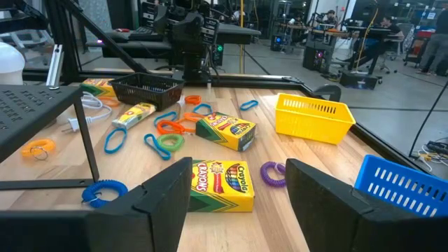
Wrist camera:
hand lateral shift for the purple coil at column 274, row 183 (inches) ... right 2.6
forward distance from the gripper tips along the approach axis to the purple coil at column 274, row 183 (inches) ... 7.3
